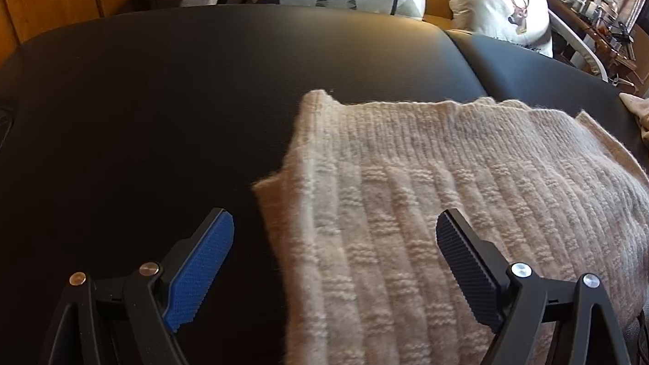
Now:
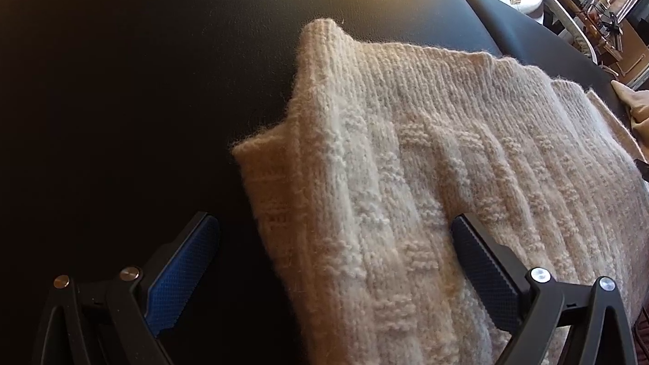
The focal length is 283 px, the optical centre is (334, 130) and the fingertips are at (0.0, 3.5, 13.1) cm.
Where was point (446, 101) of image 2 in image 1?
[408, 146]
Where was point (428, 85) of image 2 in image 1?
[393, 136]
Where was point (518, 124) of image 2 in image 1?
[475, 157]
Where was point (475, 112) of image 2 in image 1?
[433, 152]
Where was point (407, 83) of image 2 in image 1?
[376, 136]
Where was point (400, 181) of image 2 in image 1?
[356, 205]
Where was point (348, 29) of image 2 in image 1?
[337, 95]
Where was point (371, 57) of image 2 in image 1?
[350, 118]
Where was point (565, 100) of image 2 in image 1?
[542, 127]
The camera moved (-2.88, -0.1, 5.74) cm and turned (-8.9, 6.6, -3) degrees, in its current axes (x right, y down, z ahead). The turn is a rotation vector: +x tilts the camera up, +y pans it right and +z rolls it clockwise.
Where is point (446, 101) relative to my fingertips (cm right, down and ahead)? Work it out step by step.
Match in image 1: (408, 146)
Lens distortion: small
Without the rotation = (408, 146) rotated by (8.9, -6.6, 3) degrees = (374, 105)
Disparity in x = 374 − 446 = -72 px
Pixels from centre = 374 − 334 = 40 px
Depth = (focal length × move right − pixels from centre × move ahead) / disparity = (283 × (-2.88) − 40 × 5.74) / (-72) = (-815.04 − 229.6) / (-72) = -1044.64 / (-72) = 14.5 cm
Right of the camera ≈ 6.1 cm
Down from the camera ≈ -1.6 cm
From the fingertips = (right, down, depth) − fingertips = (6.1, -1.6, 14.5) − (0.0, 3.5, 13.1) = (6.1, -5.1, 1.4) cm
Would the fingertips close on that exact spot? no
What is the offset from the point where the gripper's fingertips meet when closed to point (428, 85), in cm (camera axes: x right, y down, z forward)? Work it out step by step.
Match in image 1: (393, 136)
Lens distortion: small
Without the rotation = (393, 136) rotated by (8.9, -6.6, 3) degrees = (361, 94)
Disparity in x = 361 − 428 = -67 px
Pixels from centre = 361 − 334 = 27 px
Depth = (focal length × move right − pixels from centre × move ahead) / disparity = (283 × (-2.88) − 27 × 5.74) / (-67) = (-815.04 − 154.98) / (-67) = -970.02 / (-67) = 14.5 cm
Right of the camera ≈ 5.0 cm
Down from the camera ≈ -2.4 cm
From the fingertips = (right, down, depth) − fingertips = (5.0, -2.4, 14.5) − (0.0, 3.5, 13.1) = (5.0, -5.9, 1.4) cm
Would the fingertips close on that exact spot? no
